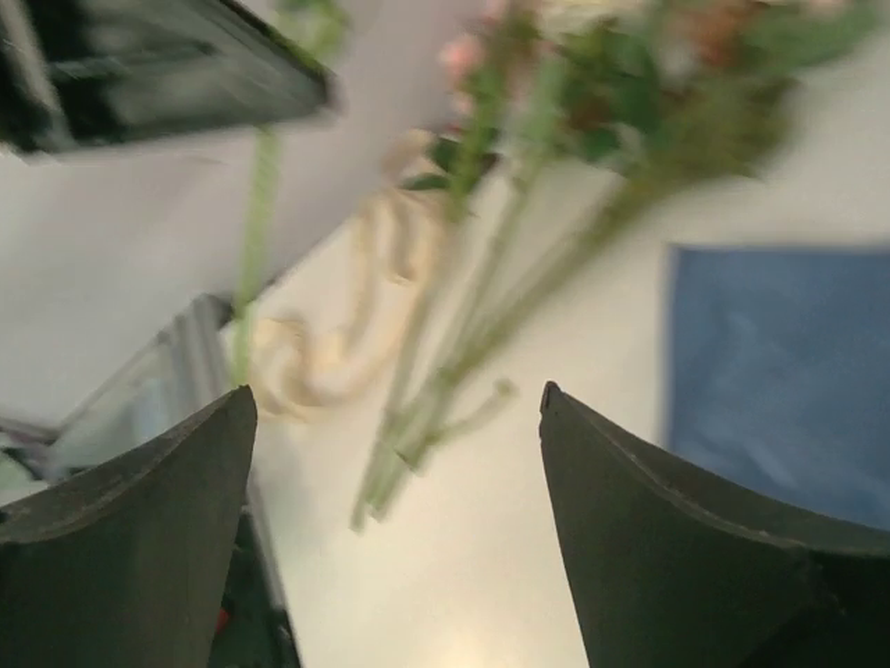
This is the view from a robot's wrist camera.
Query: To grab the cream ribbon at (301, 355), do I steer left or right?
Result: left
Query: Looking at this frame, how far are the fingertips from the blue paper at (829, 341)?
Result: 28.5 cm
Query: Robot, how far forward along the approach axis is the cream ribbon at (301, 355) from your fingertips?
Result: 24.9 cm
